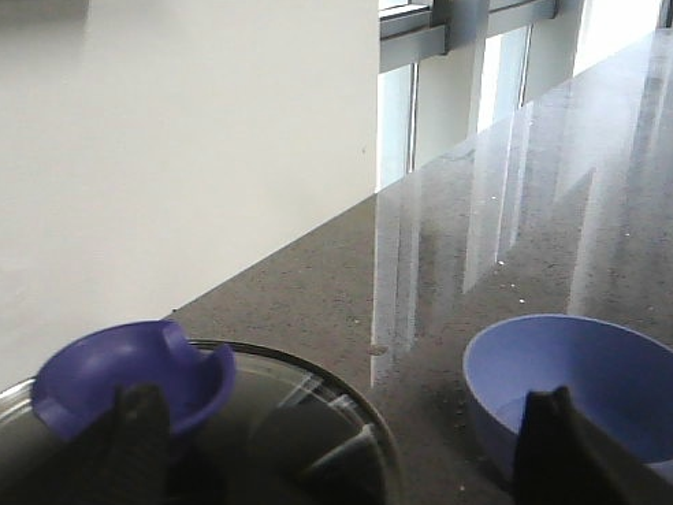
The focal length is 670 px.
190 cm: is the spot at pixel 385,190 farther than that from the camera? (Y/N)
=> N.
